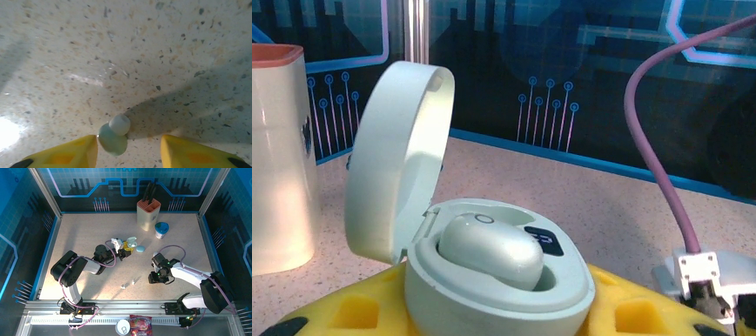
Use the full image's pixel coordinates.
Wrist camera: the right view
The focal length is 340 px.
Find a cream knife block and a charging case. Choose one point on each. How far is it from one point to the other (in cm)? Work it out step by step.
Cream knife block: at (259, 171), depth ~ 28.6 cm
Charging case: at (498, 301), depth ~ 5.4 cm
Offset in the image plane ~ 20.1 cm
Depth offset = 28.6 - 5.4 = 23.2 cm
Distance = sqrt(offset in the image plane**2 + depth offset**2) = sqrt(20.1**2 + 23.2**2) = 30.7 cm
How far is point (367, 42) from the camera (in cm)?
64.8
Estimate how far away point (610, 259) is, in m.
0.383
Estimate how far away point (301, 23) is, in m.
0.522
